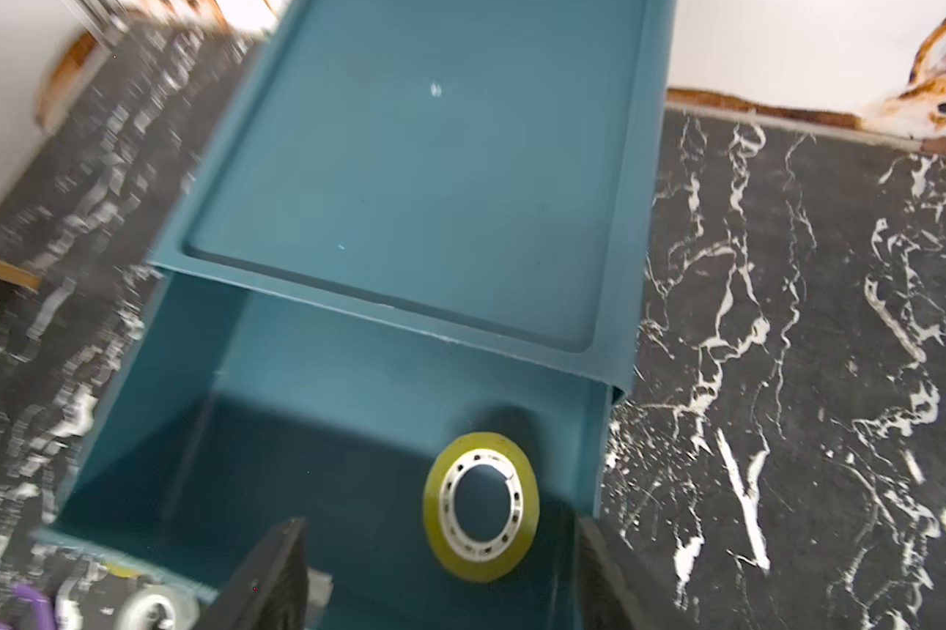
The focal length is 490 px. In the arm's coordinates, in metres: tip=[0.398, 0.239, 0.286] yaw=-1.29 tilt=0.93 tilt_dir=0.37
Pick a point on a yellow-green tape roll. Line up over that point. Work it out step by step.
Yellow-green tape roll: at (471, 559)
Going straight down, the gripper lands at: (480, 537)
Offset right in the picture ≈ -0.004 m
Offset up in the picture ≈ -0.007 m
Picture right, in the arm's axes = (cos(yaw), sin(yaw)) = (cos(-1.29), sin(-1.29)) = (0.277, -0.961)
Picture up, in the arm's axes = (-sin(yaw), cos(yaw)) = (0.961, 0.277)
Move = offset right * picture right + offset up * picture up = -0.004 * (0.277, -0.961) + (-0.007) * (0.961, 0.277) = (-0.008, 0.002) m
New position = tip + move = (0.398, 0.239) + (-0.008, 0.002) = (0.390, 0.241) m
Distance to move = sqrt((-0.008)^2 + 0.002^2) = 0.008 m
Lined up already (within 0.02 m)? 0.008 < 0.02, so yes
